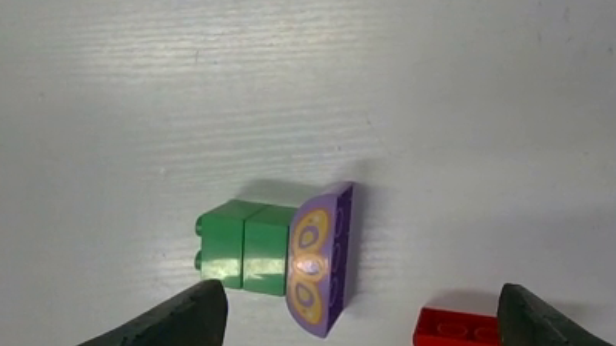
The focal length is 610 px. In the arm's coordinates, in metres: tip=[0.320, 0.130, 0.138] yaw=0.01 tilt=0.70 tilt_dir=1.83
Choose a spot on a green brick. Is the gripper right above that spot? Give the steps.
Green brick: at (267, 226)
Spot straight below the gripper: (428, 208)
Offset right in the image ≈ -0.063 m
Offset up in the image ≈ -0.004 m
Image right, in the arm's axes = (cos(yaw), sin(yaw)) = (cos(0.01), sin(0.01)) = (1.000, 0.010)
Image up, in the arm's axes = (-sin(yaw), cos(yaw)) = (-0.010, 1.000)
Move = offset right × image right + offset up × image up = -0.063 × (1.000, 0.010) + (-0.004) × (-0.010, 1.000) = (-0.063, -0.005) m
Target = tip + move = (0.320, 0.130) + (-0.063, -0.005) = (0.257, 0.125) m
Length of the move = √((-0.063)² + (-0.005)²) = 0.063 m
Lined up (within 0.02 m)? 0.063 ≥ 0.02, so no
